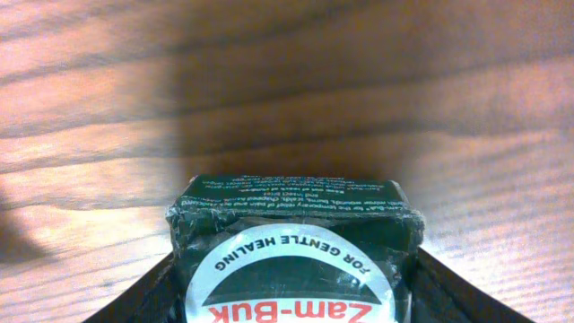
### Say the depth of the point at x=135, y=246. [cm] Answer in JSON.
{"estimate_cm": 10.8}

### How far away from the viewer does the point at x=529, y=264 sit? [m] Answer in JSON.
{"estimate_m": 0.104}

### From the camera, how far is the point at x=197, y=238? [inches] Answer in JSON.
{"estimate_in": 2.7}

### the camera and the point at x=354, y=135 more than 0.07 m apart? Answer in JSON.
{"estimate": true}

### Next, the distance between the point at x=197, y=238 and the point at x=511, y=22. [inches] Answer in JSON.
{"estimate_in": 4.2}

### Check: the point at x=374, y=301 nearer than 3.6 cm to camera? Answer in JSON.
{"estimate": false}

